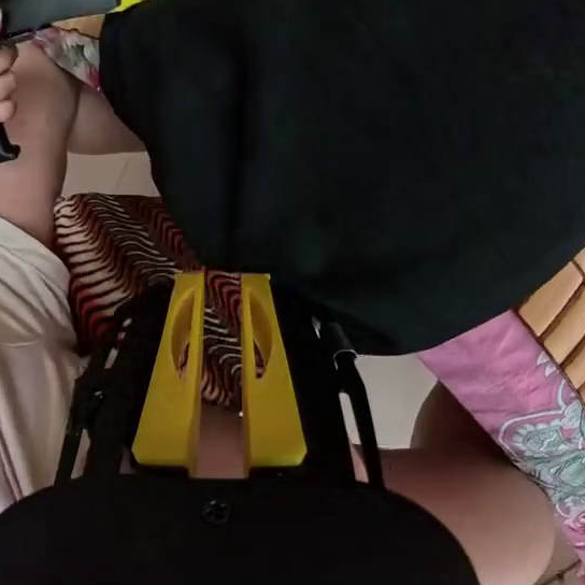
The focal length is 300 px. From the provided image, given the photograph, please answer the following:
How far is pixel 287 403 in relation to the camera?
0.238 feet

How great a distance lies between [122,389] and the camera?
65mm

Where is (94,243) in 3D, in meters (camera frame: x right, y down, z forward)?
(-0.212, -0.052, 0.275)

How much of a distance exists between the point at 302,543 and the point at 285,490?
1.0 cm

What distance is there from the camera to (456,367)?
0.181 m

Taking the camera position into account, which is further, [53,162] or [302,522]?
[53,162]

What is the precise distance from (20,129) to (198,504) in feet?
1.359

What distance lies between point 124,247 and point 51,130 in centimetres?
19.7

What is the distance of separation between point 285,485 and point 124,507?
3.0 cm

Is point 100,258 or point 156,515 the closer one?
point 156,515

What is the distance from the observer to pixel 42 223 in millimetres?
260

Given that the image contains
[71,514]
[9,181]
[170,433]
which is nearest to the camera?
[71,514]

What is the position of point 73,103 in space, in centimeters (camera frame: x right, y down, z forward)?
(-29.2, -26.7, 29.4)

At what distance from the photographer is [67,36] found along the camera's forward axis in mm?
192

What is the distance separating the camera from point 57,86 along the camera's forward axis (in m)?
0.253

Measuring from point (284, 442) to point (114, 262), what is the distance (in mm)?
284

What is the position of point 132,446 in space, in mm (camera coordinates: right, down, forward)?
(-33, 35, 56)

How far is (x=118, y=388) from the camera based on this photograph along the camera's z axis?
0.214ft

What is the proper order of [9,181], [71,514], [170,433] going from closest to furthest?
1. [71,514]
2. [170,433]
3. [9,181]

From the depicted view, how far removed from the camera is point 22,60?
8.07 inches

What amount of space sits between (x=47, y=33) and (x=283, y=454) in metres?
0.469

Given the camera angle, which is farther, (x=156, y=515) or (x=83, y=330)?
(x=83, y=330)

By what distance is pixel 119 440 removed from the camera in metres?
0.055
